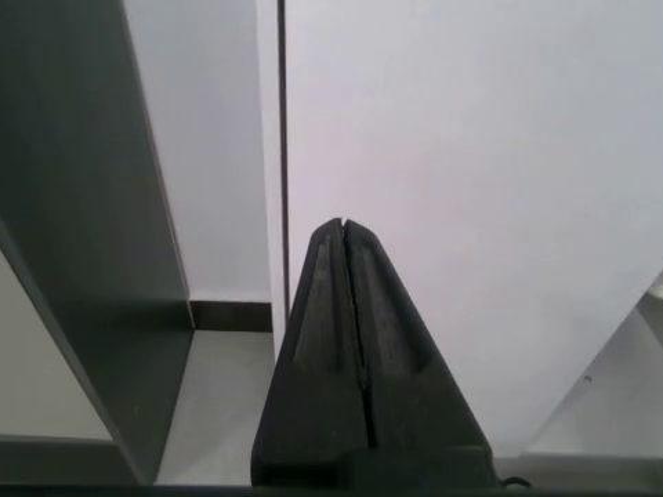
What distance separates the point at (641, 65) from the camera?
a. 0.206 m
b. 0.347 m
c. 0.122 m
a
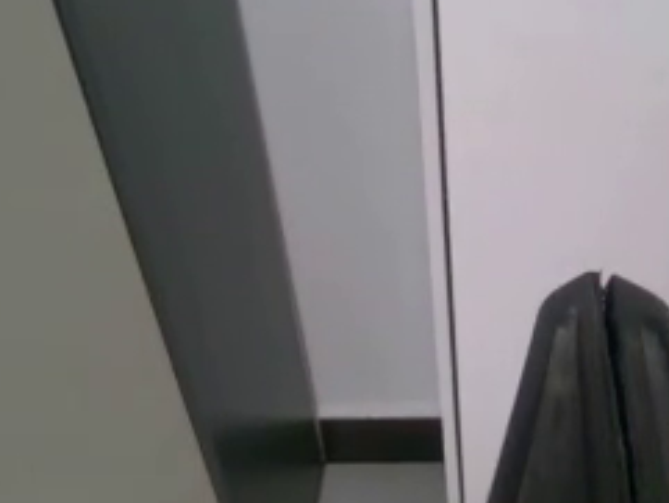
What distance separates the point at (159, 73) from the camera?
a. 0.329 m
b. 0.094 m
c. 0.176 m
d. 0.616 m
d
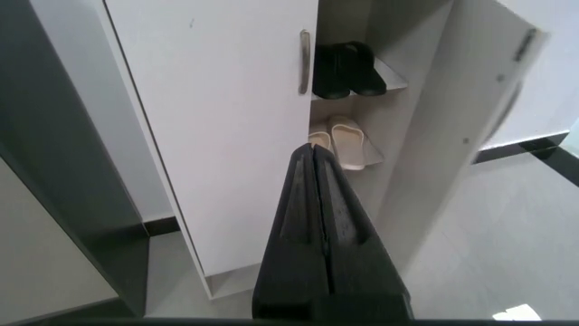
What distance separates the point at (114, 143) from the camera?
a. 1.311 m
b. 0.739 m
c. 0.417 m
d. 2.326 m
b
